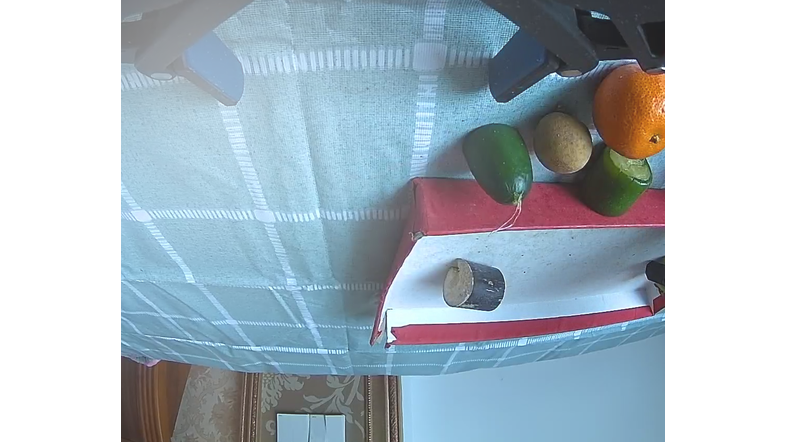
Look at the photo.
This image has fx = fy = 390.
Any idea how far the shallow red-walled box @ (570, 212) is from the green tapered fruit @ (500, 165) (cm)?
Approximately 6.1cm.
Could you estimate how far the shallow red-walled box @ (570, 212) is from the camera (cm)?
The camera is 19.4cm from the shallow red-walled box @ (570, 212).
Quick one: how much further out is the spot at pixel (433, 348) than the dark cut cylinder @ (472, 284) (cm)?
Close to 22.0cm.
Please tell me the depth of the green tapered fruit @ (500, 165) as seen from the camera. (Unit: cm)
Close to 16.3cm.
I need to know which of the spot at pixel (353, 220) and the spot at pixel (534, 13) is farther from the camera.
The spot at pixel (353, 220) is more distant.
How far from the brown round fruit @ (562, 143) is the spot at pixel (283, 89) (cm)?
Somewhere around 12.2cm.
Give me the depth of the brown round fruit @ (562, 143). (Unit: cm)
15.8cm.
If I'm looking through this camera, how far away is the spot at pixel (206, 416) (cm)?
That's 91.3cm.
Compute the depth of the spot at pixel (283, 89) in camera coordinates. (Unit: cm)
It's about 15.0cm away.
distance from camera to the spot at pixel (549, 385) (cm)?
Looks like 81.0cm.
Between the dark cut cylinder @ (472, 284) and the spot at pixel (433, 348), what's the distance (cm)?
It comes to 25.0cm.
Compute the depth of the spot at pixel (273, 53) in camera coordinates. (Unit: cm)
It's 13.5cm away.
